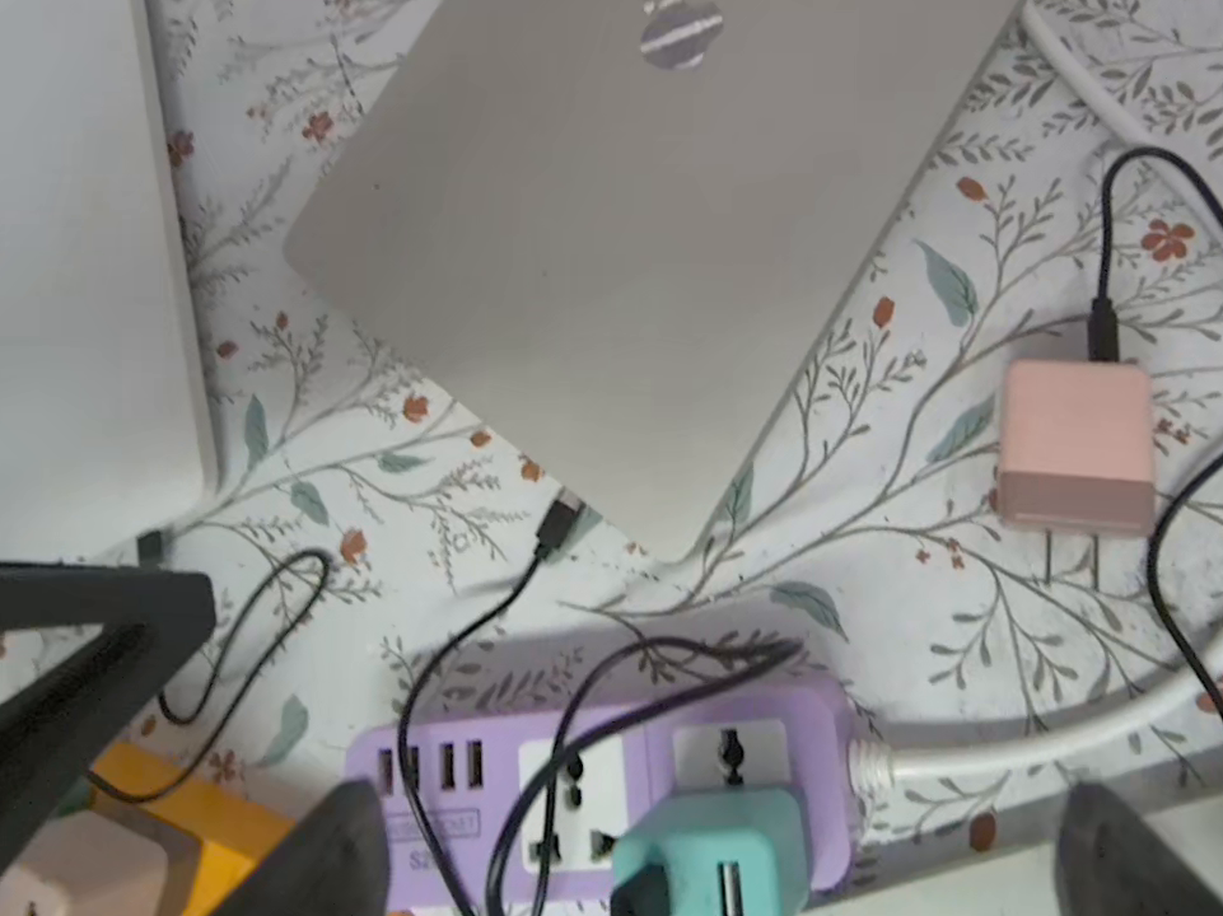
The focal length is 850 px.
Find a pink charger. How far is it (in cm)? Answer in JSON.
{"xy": [1077, 449], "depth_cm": 24.5}
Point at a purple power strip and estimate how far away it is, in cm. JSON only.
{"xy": [474, 752], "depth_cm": 26.8}
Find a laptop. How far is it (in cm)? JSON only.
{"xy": [610, 195], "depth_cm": 31.6}
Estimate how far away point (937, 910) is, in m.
0.239
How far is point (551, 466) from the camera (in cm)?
30.0
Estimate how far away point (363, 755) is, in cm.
27.4
